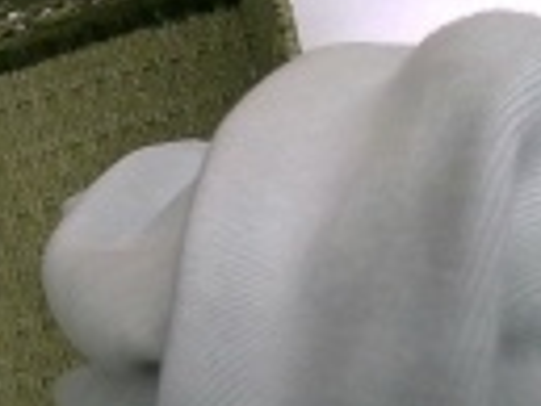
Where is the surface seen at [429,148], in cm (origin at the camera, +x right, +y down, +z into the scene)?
(1.4, -0.5, 8.6)

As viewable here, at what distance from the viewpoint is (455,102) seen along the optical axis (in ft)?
0.28

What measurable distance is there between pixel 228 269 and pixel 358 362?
17 millimetres

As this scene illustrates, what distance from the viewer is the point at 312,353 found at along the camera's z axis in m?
0.08

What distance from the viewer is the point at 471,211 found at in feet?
0.26

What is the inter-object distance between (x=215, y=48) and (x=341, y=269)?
373 mm

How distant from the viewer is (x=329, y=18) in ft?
1.52

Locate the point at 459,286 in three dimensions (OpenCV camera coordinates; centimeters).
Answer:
(1.5, 0.7, 7.6)

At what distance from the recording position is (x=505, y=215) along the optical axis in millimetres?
78

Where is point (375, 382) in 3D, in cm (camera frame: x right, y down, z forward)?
(0.9, 1.6, 7.7)

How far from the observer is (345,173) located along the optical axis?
0.09 metres

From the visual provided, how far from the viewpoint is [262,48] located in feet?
1.33

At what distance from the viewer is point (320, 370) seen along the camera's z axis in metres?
0.08

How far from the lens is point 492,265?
7.7cm
